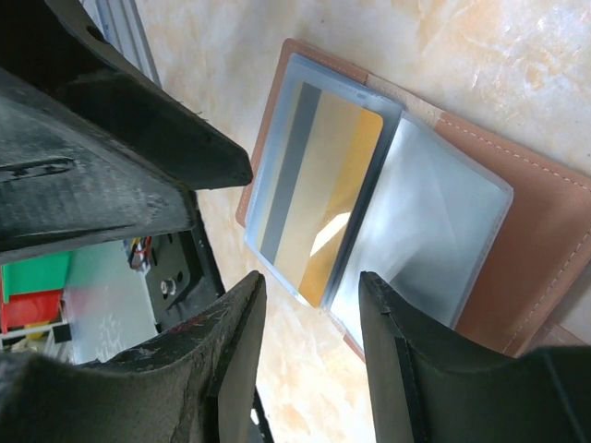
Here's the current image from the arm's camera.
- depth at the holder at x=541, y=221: 11.2 cm
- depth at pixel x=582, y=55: 10.1 cm
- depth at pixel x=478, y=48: 12.4 cm
